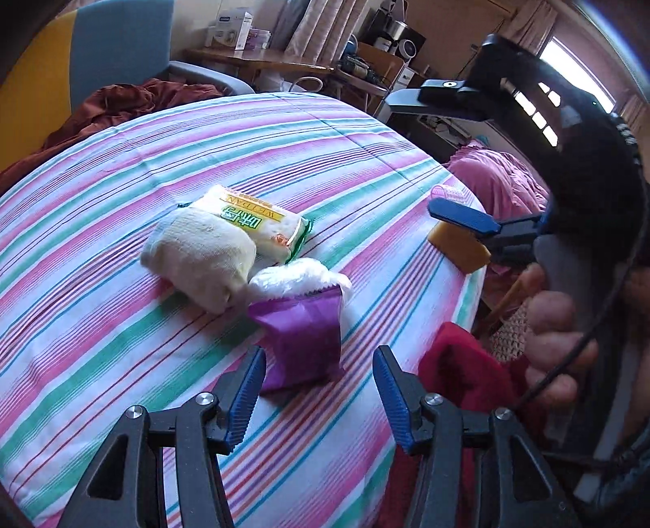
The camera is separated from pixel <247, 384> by 87 millimetres.
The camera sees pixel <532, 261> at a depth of 124 millimetres.
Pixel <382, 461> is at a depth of 133 millimetres.
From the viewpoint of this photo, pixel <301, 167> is 284 millimetres away.
